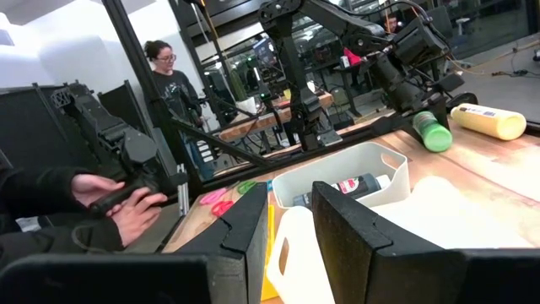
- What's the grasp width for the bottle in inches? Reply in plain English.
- The real width of the bottle is roughly 1.8 inches.
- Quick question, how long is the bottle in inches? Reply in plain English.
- Measured end to end, the bottle is approximately 3.8 inches.
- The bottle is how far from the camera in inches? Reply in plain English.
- From the lens, the bottle is about 20.5 inches away.
